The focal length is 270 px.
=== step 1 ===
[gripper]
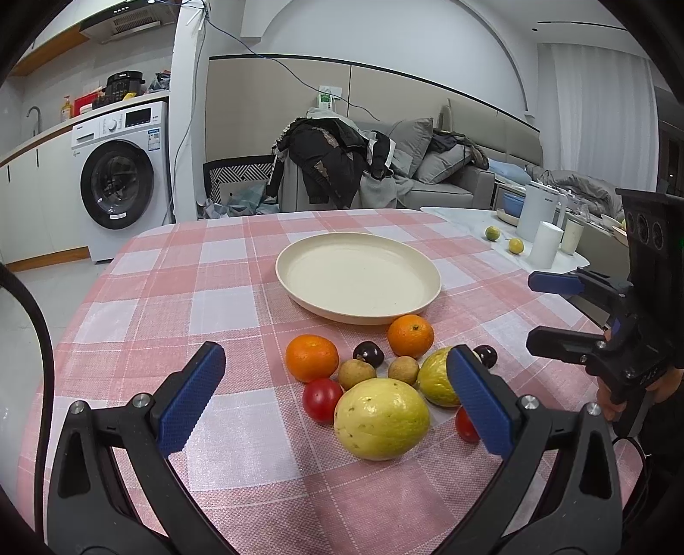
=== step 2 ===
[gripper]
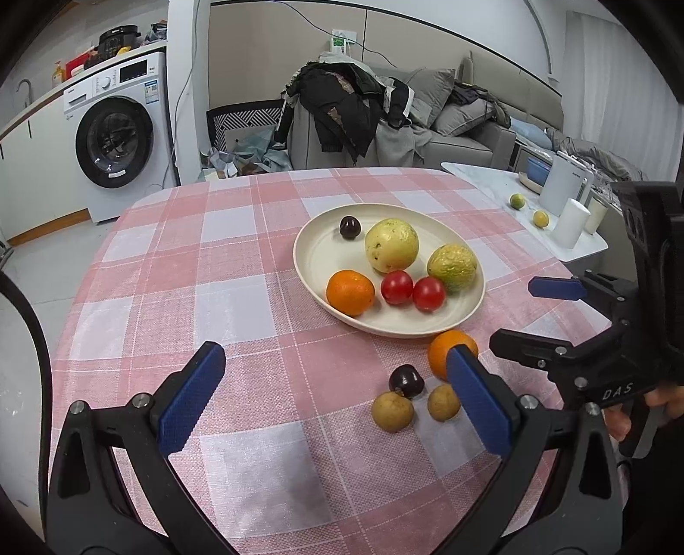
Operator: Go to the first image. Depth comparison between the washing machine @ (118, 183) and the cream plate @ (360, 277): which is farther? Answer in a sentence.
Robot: Of the pair the washing machine @ (118, 183) and the cream plate @ (360, 277), the one farther out is the washing machine.
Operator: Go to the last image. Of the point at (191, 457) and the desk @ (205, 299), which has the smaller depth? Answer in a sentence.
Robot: Comparing the point at (191, 457) with the desk @ (205, 299), the nearer to the camera is the point at (191, 457).
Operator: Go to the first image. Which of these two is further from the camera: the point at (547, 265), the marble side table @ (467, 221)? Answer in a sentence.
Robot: Of the point at (547, 265) and the marble side table @ (467, 221), the camera is farther from the marble side table @ (467, 221).
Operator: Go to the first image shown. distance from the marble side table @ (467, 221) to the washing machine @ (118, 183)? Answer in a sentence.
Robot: In the real scene, the marble side table @ (467, 221) and the washing machine @ (118, 183) are separated by 181.4 cm, point to point.
